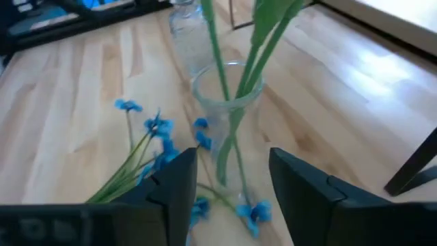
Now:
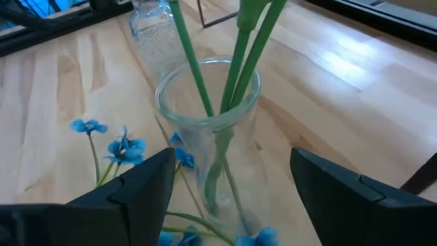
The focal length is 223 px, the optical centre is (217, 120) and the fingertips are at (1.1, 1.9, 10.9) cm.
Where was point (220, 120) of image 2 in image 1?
[234, 103]
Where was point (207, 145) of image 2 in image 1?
[223, 122]
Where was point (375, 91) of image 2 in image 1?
[382, 103]
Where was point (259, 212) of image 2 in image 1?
[259, 186]
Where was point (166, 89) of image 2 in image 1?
[198, 80]
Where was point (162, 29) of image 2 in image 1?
[196, 29]
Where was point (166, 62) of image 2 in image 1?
[197, 58]
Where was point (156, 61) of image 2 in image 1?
[188, 57]
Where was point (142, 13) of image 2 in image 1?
[181, 14]
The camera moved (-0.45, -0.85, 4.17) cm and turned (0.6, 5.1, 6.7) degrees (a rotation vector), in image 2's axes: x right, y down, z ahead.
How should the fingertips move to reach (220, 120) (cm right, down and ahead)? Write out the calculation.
Same point in image 1: (234, 103)
Lens distortion: small, but the point shifts too little to triangulate reliably
Depth by eye ~ 8.6 cm
Right of the camera = (x - centre x) * depth / focal length = (220 - 217) * 8.6 / 223 = 0.1 cm
Down from the camera = (y - centre y) * depth / focal length = (120 - 120) * 8.6 / 223 = 0.0 cm
Offset = (right, down, depth) - fingertips = (0.1, 0.0, 8.6) - (1.1, 1.9, 10.9) = (-1.0, -1.9, -2.3) cm
Between the fingers? no
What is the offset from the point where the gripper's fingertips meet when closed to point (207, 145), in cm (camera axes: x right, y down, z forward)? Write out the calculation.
Same point in image 1: (223, 122)
Lens distortion: small
Without the rotation = (223, 122) rotated by (-0.6, -5.1, -6.7) degrees = (204, 125)
Shift in y = 125 - 145 = -20 px
Pixels from centre = 125 - 120 = 5 px
Depth = (focal length * move down - pixels from centre * move ahead) / shift = (223 * (-0.85) - 5 * 4.17) / (-20) = (-189.55 - 20.85) / (-20) = -210.4 / (-20) = 10.5 cm
Right of the camera = (x - centre x) * depth / focal length = (207 - 217) * 10.5 / 223 = -0.5 cm
Down from the camera = (y - centre y) * depth / focal length = (145 - 120) * 10.5 / 223 = 1.2 cm
Offset = (right, down, depth) - fingertips = (-0.5, 1.2, 10.5) - (1.1, 1.9, 10.9) = (-1.6, -0.7, -0.4) cm
Between the fingers? yes
